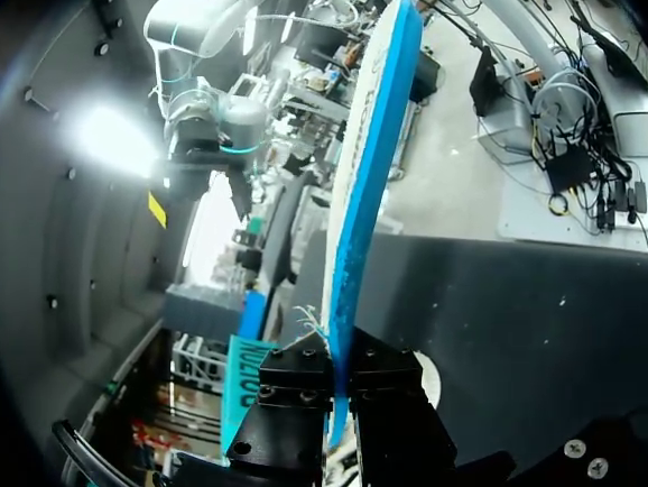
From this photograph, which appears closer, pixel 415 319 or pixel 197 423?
pixel 415 319

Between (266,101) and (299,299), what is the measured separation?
1512 mm

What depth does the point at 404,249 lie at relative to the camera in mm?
291

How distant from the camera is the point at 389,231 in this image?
1.559 meters

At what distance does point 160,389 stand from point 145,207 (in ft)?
11.326

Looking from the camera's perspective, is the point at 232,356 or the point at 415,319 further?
the point at 232,356

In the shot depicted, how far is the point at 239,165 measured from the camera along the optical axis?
0.300 meters

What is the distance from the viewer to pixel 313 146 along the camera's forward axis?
12.825 feet

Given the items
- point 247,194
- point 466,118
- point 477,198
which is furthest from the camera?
point 466,118

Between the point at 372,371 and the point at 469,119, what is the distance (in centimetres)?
159.7

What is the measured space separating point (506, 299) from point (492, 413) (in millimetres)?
92

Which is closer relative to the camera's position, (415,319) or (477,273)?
(477,273)

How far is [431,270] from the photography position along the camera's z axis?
0.232 metres

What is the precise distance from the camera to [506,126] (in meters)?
0.562

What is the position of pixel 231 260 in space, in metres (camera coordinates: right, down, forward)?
(-2.039, 0.378, 4.945)

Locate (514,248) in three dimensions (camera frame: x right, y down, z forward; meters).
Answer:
(0.152, 0.004, 0.146)

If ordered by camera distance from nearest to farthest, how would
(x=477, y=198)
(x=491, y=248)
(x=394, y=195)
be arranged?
(x=491, y=248)
(x=477, y=198)
(x=394, y=195)

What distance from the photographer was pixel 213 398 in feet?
11.312

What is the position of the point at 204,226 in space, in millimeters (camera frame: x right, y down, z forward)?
(-2607, -377, 4705)

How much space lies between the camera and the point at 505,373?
0.116 m

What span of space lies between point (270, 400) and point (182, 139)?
31.3 cm

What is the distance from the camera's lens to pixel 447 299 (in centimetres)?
19.8

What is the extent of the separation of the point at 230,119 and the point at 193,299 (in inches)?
66.03
